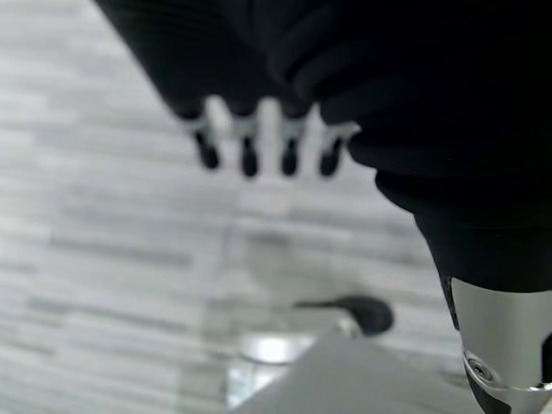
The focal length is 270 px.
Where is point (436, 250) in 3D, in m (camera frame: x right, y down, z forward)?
(0.058, 0.010, 0.101)

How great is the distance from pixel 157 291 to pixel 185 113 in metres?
0.501

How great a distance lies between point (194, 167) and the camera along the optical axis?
0.581 metres

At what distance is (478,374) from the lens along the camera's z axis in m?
0.124

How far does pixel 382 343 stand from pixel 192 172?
1.657ft

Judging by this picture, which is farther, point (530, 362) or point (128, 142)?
point (128, 142)

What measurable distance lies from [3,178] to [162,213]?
1.262ft

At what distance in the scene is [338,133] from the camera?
132mm

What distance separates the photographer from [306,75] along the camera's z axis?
0.253 feet

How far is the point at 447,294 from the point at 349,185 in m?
0.461

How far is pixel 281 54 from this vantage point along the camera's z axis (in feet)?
0.247

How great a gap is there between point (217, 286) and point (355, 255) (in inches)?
10.88

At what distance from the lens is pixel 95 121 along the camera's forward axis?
61.6 cm

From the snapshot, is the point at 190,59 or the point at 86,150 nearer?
the point at 190,59

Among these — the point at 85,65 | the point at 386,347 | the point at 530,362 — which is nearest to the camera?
the point at 530,362

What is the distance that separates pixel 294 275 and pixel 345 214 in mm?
160

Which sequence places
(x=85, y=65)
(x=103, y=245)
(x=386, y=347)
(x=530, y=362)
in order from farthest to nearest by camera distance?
(x=85, y=65), (x=103, y=245), (x=386, y=347), (x=530, y=362)

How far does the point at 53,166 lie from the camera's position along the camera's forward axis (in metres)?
0.599

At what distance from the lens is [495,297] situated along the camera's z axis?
3.80 inches

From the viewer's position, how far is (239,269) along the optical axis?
1.746ft

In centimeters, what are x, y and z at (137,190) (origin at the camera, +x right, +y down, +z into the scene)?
(-30.7, -6.9, 57.7)

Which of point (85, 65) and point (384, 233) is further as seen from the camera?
point (85, 65)

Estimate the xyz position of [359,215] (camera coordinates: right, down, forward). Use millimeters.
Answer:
(156, -15, 543)
